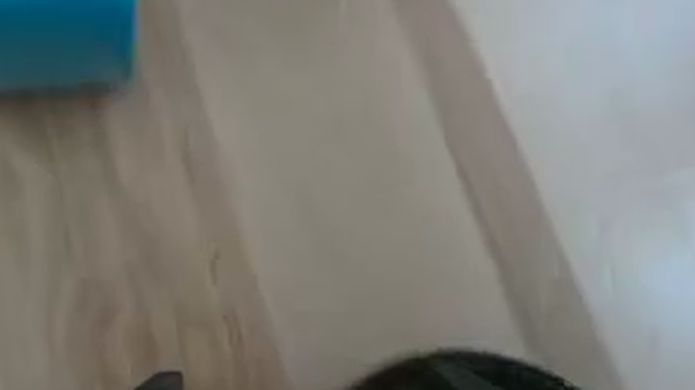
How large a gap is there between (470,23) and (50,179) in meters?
0.09

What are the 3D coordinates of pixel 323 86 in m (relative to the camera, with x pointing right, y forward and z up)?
(-0.005, 0.140, 0.020)

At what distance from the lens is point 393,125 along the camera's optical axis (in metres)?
0.14

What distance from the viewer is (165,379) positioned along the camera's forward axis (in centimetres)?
9.7

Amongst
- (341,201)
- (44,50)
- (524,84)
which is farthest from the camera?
(524,84)

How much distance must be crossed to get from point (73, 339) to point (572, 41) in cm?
11.5

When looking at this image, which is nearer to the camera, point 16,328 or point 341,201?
point 16,328

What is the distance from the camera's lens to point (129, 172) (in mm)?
123

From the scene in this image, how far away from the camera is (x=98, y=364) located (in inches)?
4.34

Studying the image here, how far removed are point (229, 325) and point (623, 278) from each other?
76mm

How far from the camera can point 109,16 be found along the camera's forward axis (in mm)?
108

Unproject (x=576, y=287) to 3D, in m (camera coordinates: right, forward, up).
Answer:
(0.042, 0.141, -0.017)

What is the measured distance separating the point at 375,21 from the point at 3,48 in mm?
72

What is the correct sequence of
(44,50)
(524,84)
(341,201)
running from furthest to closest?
1. (524,84)
2. (341,201)
3. (44,50)

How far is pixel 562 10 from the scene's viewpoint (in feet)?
0.54

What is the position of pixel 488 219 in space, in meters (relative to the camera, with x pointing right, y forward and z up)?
(0.025, 0.141, -0.005)

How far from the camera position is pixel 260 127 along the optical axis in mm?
134

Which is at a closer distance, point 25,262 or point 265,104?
point 25,262

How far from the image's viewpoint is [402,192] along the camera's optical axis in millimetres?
137

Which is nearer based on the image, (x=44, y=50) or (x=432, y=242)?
(x=44, y=50)

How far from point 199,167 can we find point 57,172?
0.02 m

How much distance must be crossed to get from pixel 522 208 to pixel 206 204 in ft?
0.20

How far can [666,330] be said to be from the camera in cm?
14.3
